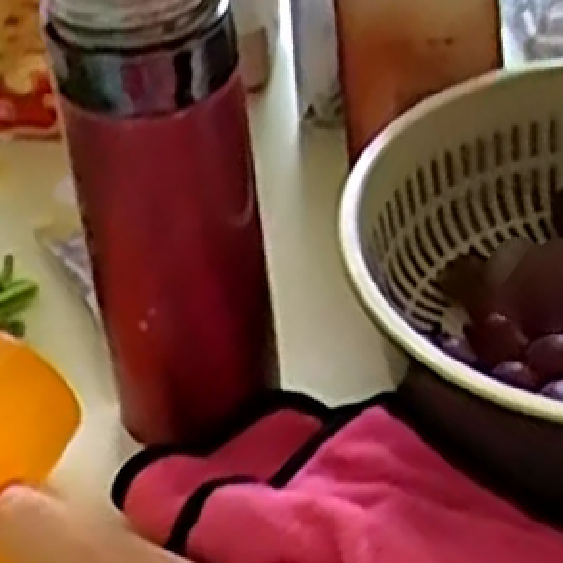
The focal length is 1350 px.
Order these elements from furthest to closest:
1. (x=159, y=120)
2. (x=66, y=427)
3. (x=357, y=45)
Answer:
(x=357, y=45)
(x=66, y=427)
(x=159, y=120)

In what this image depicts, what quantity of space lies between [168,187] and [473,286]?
0.575 ft

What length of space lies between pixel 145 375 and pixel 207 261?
0.053 metres

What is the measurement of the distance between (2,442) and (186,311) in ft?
0.276

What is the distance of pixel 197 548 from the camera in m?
0.474

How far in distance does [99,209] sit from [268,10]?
0.266 metres

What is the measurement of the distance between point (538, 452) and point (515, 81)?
0.206 m

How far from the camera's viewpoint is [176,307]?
0.513 m

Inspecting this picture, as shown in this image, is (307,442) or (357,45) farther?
(357,45)

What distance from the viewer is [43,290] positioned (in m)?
0.641

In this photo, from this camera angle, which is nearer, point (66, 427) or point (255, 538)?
point (255, 538)

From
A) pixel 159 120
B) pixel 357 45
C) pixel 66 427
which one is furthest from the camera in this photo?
pixel 357 45

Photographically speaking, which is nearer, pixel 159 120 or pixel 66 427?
pixel 159 120

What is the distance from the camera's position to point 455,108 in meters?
0.589

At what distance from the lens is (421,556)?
459mm

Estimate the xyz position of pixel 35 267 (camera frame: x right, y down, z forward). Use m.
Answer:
(-0.116, -0.006, 0.649)

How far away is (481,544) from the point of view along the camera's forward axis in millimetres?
477

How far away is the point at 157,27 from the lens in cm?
44.6

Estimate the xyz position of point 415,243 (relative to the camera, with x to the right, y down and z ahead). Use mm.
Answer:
(60, -17, 602)

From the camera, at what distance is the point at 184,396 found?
0.534 meters

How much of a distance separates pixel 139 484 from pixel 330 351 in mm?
250

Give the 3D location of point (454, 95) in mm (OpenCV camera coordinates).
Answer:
(75, -80, 589)

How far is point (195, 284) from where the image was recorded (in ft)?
1.681
